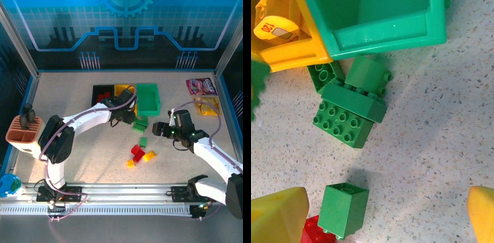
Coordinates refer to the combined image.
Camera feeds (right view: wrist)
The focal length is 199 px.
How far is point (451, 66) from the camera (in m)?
0.19
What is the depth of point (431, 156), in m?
0.18
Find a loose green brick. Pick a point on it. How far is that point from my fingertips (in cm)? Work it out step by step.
Where the fingertips would meet: pixel (387, 197), depth ≈ 9.3 cm
Loose green brick: pixel (343, 210), depth ≈ 17.7 cm
Forward = object depth − fingertip depth = 17.7 − 9.3 = 8.4 cm
Right of the fingertips ≈ -3.8 cm
Down from the fingertips ≈ 4.3 cm
Straight-line distance = √(forward² + right² + down²) = √(8.4² + (-3.8)² + 4.3²) = 10.2 cm
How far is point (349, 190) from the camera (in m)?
0.20
